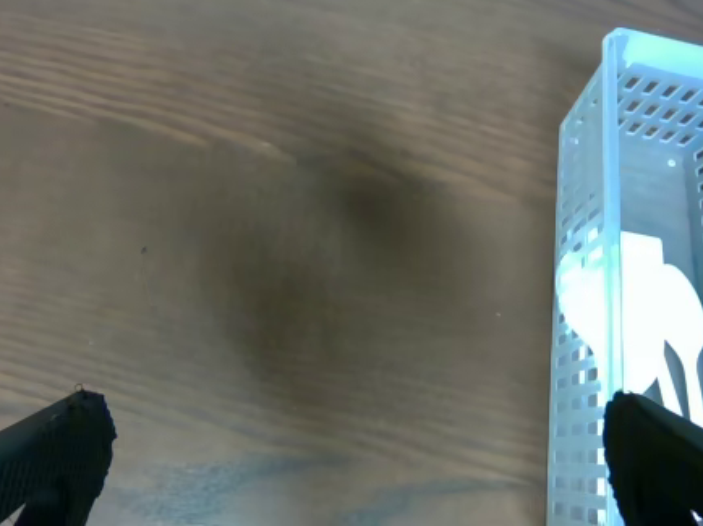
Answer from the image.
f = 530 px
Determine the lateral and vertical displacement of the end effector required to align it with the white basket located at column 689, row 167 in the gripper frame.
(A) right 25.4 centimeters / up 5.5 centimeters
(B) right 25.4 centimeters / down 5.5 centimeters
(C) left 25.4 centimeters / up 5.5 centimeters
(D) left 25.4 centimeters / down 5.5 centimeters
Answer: (B)
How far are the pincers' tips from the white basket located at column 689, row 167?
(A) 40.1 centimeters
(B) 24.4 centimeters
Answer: (A)
